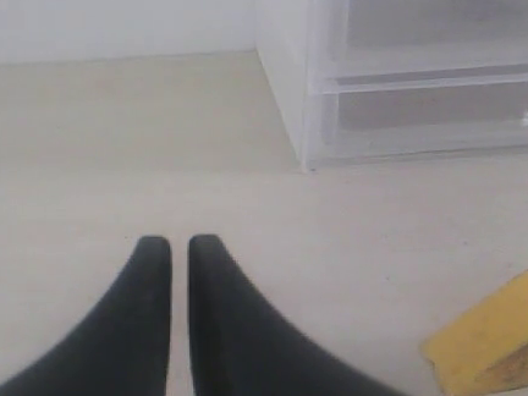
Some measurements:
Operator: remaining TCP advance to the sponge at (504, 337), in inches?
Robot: Approx. 5.7 in
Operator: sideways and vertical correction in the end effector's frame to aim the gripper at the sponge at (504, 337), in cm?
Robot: Right: 15.7 cm; down: 12.5 cm
